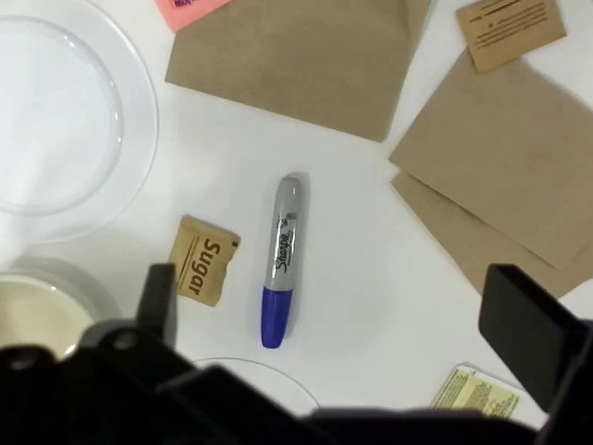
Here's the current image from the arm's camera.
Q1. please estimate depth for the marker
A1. Its depth is about 0.421 m.

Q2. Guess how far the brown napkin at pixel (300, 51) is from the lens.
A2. Close to 0.386 m.

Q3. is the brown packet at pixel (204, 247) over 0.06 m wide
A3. no

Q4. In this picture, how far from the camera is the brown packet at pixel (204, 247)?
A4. 0.430 m, roughly.

